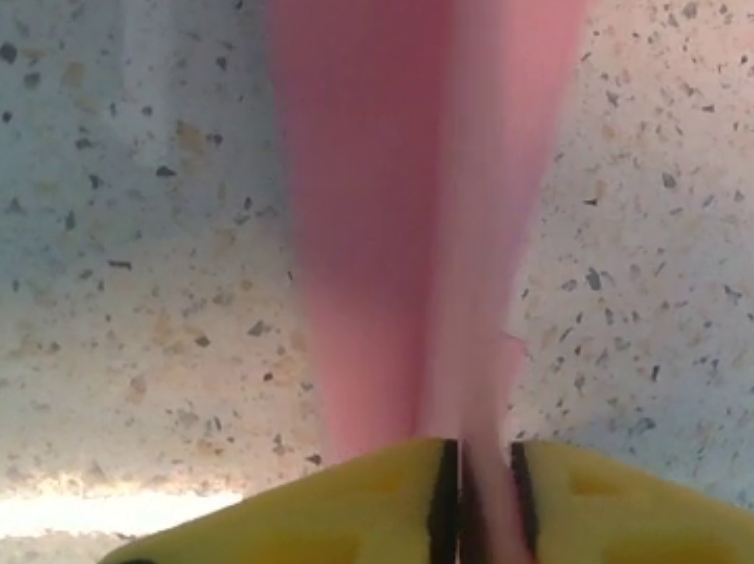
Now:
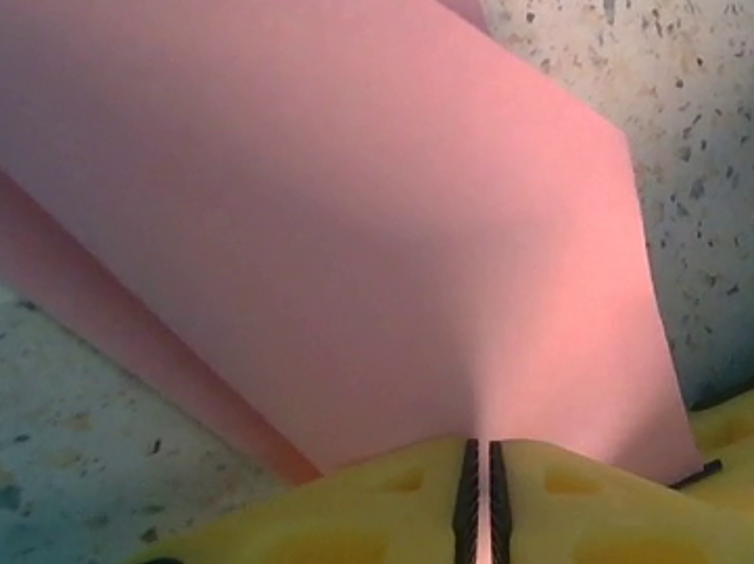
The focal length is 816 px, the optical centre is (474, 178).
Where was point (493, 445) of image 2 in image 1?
on the gripper
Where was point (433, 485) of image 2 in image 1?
on the gripper
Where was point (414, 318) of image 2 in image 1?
out of view
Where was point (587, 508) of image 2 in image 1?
on the gripper
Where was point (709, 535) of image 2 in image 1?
on the gripper
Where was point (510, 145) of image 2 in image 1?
out of view
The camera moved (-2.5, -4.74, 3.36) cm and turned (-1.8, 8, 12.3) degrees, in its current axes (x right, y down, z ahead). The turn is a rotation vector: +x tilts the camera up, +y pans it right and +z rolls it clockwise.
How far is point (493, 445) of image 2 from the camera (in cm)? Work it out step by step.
Same point in image 1: it moves with the camera, so can't triangulate
Depth by eye ≈ 9.1 cm
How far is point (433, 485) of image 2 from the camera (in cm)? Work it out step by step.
Same point in image 1: it moves with the camera, so can't triangulate
Depth by eye ≈ 7.6 cm
